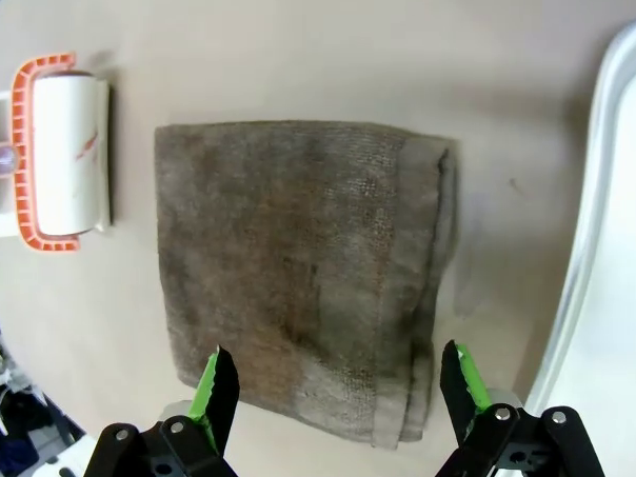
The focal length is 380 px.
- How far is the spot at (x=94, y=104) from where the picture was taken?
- 21 centimetres
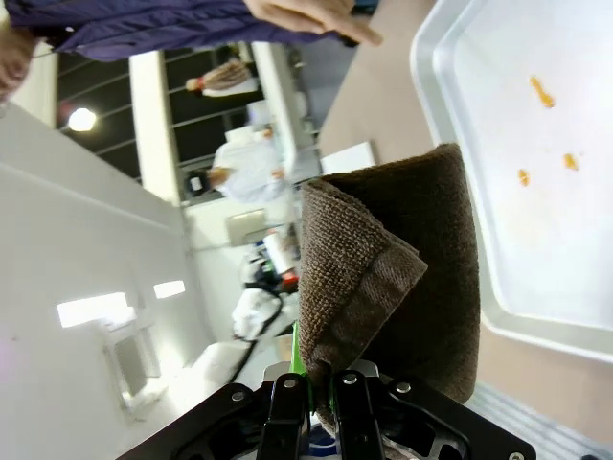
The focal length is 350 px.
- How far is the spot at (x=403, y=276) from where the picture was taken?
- 11 centimetres
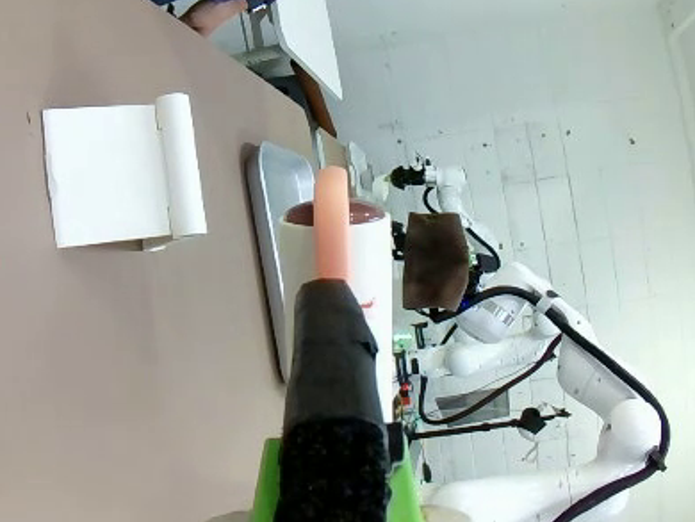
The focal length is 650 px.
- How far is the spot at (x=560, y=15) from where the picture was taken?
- 413 centimetres
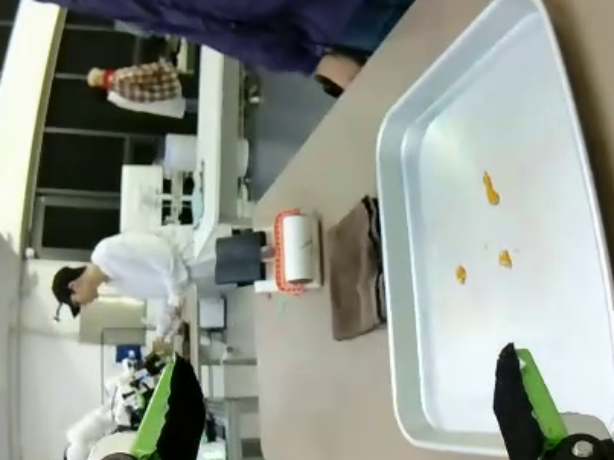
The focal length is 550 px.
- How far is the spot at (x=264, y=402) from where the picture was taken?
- 122 centimetres
